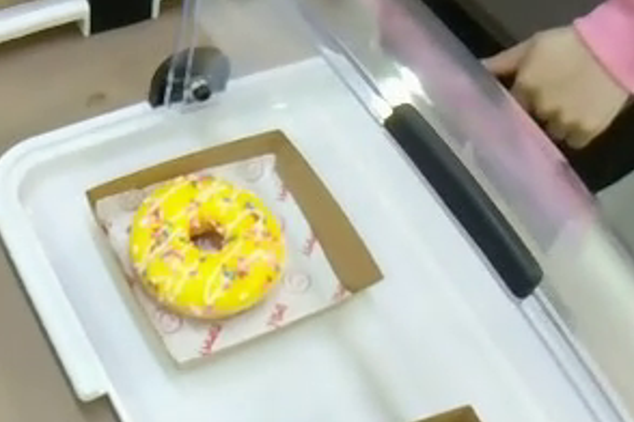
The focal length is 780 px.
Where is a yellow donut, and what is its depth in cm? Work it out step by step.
Location: (208, 250)
Edge pixels: (130, 247), (283, 247)
Size in the image = 283 − 130 = 153 px
Physical size ≈ 9.1 cm
Distance from the camera = focal length × physical size ÷ size in the image = 780 × 9.1 ÷ 153 = 46.4 cm
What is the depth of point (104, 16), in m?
0.569
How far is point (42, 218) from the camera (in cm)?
47.8
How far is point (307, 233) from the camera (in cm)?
50.1
